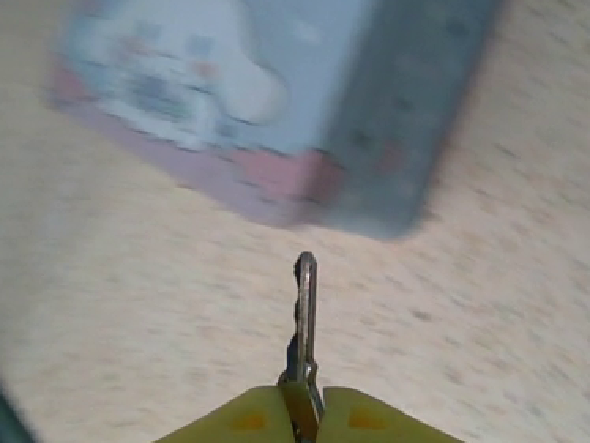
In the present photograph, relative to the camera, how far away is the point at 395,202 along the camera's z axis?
0.216 metres

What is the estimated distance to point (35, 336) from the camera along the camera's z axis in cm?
40.3

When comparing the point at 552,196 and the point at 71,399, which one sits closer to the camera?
the point at 552,196

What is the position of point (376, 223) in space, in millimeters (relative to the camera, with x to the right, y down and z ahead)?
(28, 0, 216)

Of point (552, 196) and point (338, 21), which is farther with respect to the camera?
point (552, 196)

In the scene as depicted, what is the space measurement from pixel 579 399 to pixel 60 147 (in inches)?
13.87

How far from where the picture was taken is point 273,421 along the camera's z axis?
81mm

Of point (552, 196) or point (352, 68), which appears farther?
point (552, 196)

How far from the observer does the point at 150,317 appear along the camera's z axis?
33.0 centimetres

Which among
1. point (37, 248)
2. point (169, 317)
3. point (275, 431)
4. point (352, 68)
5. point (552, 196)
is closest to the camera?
point (275, 431)

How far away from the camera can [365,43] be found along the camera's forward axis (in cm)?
17.3

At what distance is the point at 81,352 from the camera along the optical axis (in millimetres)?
367

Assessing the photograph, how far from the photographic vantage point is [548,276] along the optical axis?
201 millimetres

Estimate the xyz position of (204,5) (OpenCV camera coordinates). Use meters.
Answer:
(-0.032, -0.076, 0.215)

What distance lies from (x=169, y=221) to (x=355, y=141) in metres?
0.169

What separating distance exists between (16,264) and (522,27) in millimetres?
366

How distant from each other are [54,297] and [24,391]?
6.6 centimetres

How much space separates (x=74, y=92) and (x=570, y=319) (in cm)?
21.4

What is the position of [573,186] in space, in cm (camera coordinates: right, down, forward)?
(9.0, -1.1, 19.9)

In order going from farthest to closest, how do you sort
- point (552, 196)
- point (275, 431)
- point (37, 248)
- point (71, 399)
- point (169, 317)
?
point (37, 248), point (71, 399), point (169, 317), point (552, 196), point (275, 431)

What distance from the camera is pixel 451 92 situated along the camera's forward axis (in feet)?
0.708

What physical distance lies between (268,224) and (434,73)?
7.6 centimetres

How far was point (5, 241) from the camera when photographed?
45.1cm
